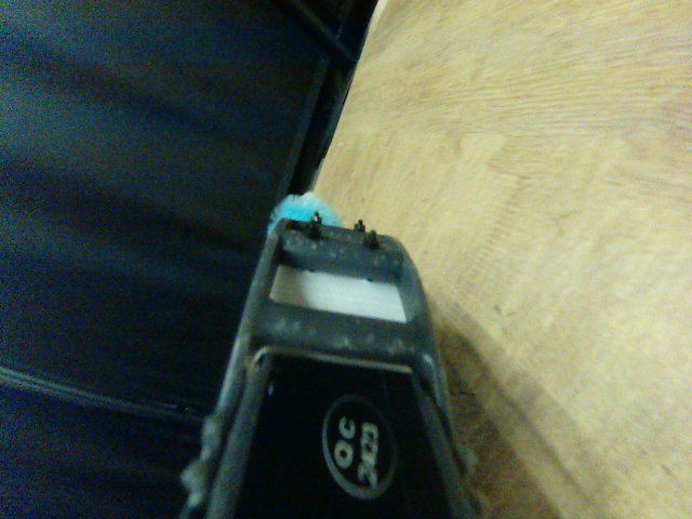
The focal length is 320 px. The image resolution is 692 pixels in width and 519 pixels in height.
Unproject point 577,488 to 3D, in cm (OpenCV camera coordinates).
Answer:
(8.4, 8.2, 9.9)

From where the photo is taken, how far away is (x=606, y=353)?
105 mm

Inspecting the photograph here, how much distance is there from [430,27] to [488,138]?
196 millimetres

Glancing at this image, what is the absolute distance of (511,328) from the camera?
0.139 meters

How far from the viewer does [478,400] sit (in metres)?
0.143

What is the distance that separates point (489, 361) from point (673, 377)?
0.065 meters

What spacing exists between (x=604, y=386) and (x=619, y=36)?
0.481ft

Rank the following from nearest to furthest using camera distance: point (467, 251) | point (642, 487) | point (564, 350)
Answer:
point (642, 487)
point (564, 350)
point (467, 251)

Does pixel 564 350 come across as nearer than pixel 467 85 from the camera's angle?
Yes

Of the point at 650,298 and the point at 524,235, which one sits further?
the point at 524,235

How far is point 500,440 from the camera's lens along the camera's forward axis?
0.128m

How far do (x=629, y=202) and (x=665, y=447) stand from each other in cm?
7.8

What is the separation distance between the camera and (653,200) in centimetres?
10.6

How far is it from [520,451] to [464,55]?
25.8 cm

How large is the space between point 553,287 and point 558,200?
0.039 m

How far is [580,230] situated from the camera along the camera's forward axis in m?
0.125

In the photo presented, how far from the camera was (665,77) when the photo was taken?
0.113 m

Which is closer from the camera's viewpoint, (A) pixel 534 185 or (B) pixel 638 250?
(B) pixel 638 250

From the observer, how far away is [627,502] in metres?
0.086

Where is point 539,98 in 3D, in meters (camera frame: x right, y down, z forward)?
(0.115, -0.071, 0.165)

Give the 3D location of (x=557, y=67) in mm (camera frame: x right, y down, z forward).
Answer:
(122, -86, 161)

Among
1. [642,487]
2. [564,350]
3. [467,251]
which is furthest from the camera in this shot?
[467,251]

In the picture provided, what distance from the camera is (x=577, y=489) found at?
0.324ft
